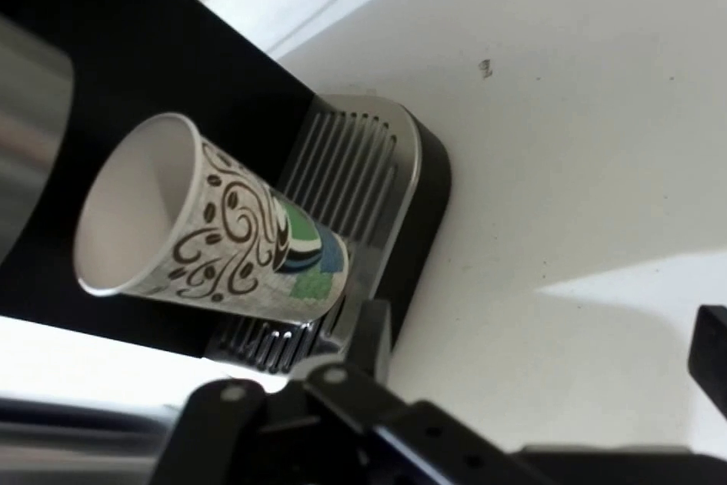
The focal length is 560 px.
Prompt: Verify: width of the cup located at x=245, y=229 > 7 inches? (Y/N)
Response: N.

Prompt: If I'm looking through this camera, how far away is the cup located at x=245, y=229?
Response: The depth is 255 millimetres.

